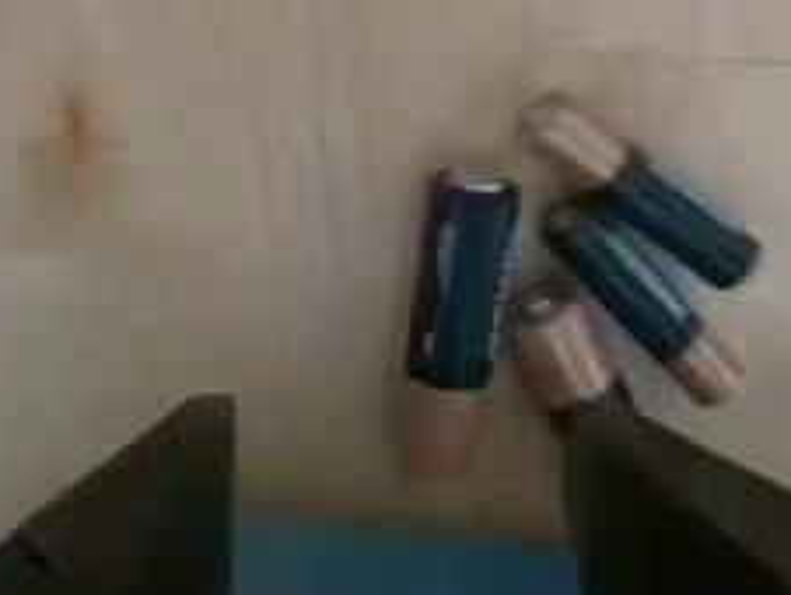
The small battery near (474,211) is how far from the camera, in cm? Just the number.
17.2
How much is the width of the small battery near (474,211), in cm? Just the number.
1.4
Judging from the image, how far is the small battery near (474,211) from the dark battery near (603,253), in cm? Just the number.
2.3
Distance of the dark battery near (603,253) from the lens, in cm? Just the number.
17.7
